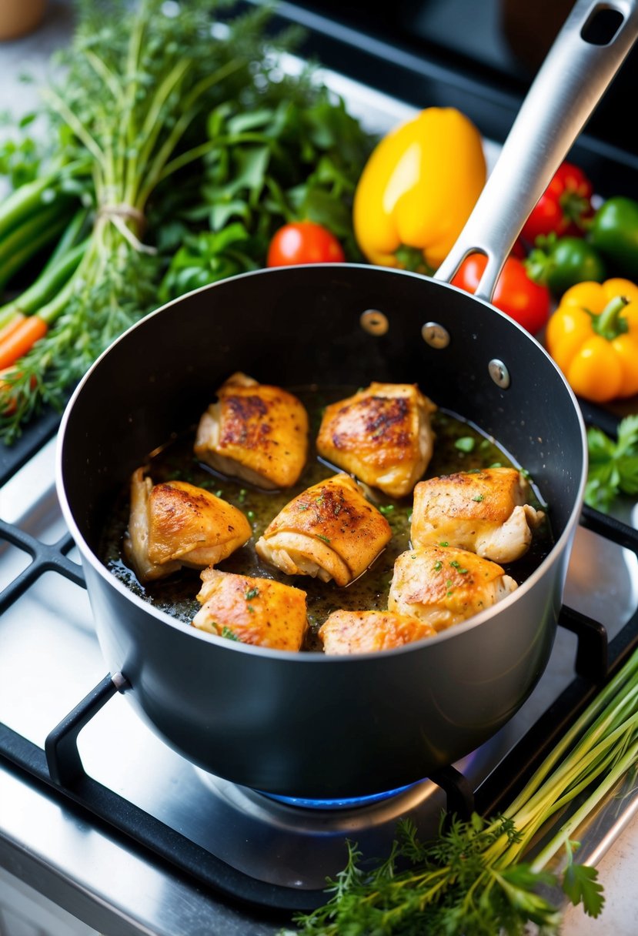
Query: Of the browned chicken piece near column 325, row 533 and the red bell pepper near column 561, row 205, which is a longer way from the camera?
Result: Probably the red bell pepper.
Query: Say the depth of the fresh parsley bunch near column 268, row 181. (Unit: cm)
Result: It's about 82.8 cm away.
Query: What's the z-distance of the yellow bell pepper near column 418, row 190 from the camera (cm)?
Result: 79.8 cm.
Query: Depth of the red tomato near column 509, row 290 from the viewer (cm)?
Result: Looks like 78.5 cm.
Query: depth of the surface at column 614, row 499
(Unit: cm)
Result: Estimated at 72.5 cm.
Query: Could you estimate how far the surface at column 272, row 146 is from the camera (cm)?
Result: The surface at column 272, row 146 sits about 82.7 cm away.
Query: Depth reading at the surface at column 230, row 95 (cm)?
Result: About 87.2 cm.
